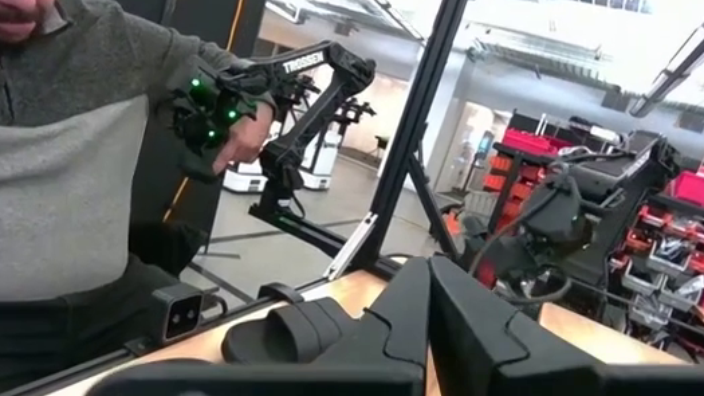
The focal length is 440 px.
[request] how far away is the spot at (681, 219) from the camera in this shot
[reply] 1.75 m
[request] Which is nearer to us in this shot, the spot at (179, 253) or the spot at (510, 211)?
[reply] the spot at (179, 253)
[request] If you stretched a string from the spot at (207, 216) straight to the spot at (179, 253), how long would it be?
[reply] 1.46 m
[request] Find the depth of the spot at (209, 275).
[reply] 2.25 m
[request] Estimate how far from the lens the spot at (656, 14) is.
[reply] 2.95 m
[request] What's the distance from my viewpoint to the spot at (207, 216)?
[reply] 2.46 m
